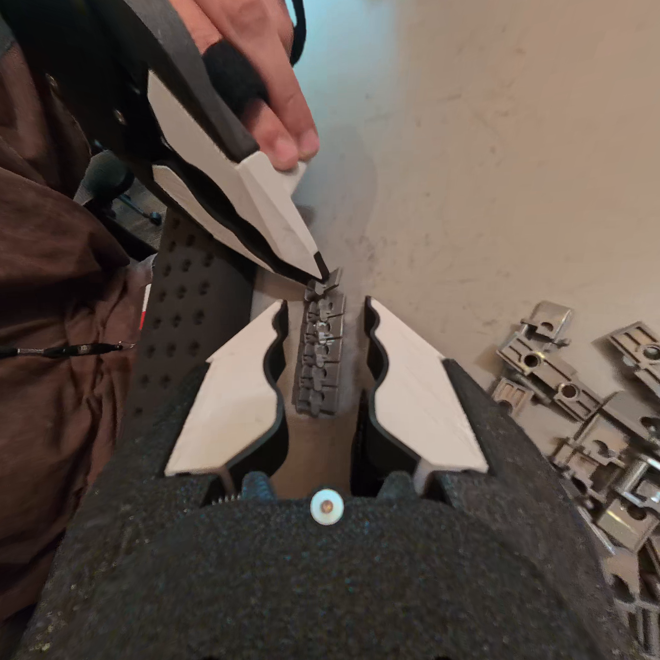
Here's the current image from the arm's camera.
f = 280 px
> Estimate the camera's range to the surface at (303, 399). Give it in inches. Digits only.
6.1
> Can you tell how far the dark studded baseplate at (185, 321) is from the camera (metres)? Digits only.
0.191
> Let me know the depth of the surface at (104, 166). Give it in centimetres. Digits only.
34.9
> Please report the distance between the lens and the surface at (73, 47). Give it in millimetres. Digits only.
104
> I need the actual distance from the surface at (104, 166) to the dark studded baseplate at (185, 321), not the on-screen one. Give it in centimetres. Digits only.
31.6
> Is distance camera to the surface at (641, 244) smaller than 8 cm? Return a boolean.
false
